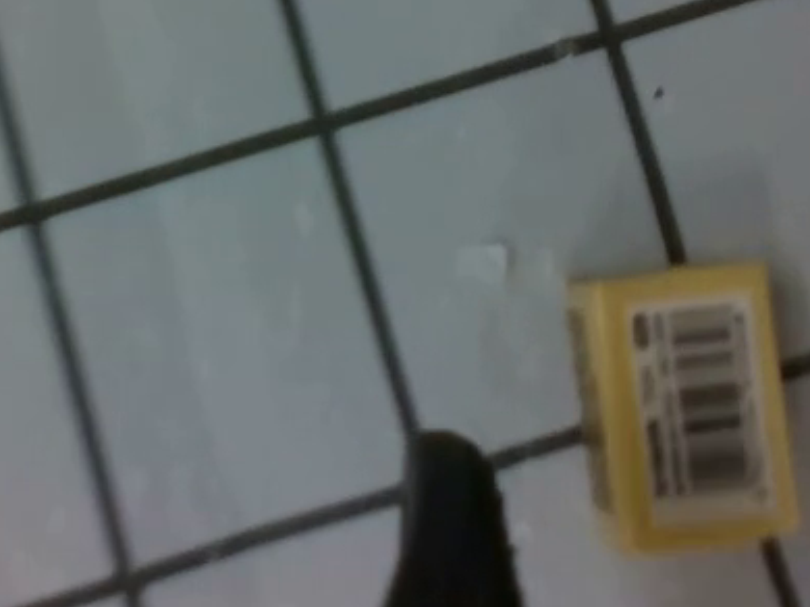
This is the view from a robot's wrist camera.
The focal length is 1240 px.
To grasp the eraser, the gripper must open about 2.6 centimetres.
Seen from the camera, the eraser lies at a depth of 16.5 centimetres.
